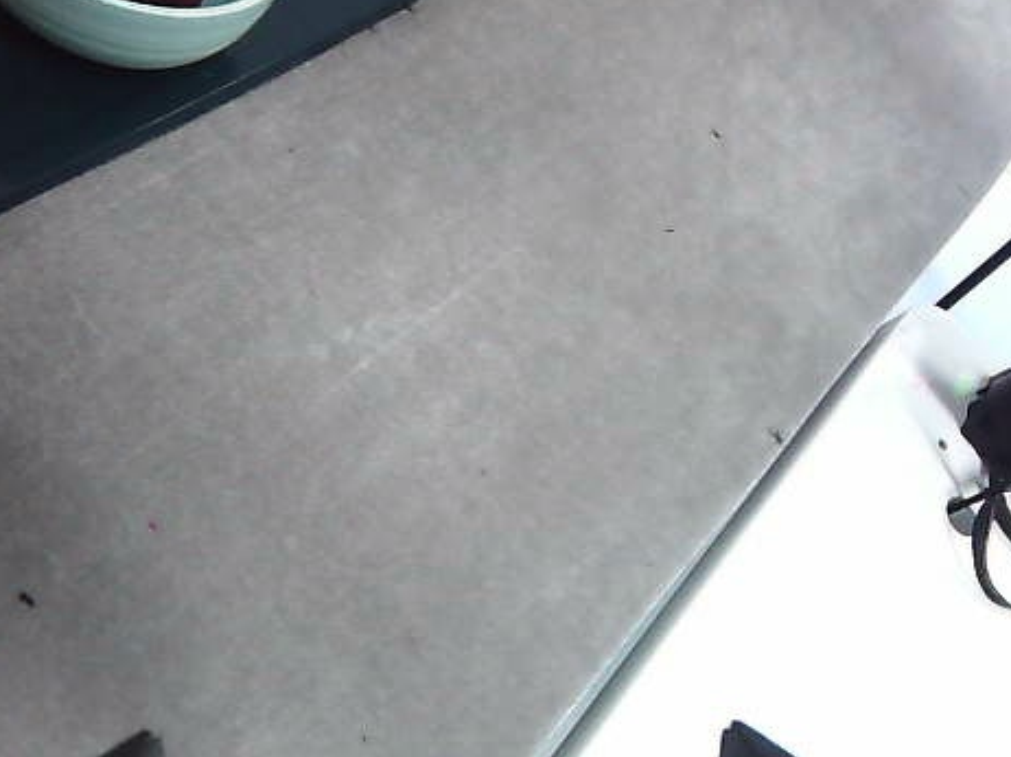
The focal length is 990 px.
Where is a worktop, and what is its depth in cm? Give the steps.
Position in the image: (386, 427)
Endpoints: (80, 180), (625, 636)
Span in pixels = sqrt((625 - 80)^2 + (636 - 180)^2) = 711 px
Real span: about 25.5 cm
Depth = focal length * real span / span in pixels = 990 * 25.5 / 711 = 35.5 cm
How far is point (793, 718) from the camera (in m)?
0.403
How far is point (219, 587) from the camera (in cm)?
32.1
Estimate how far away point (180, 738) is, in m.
0.302
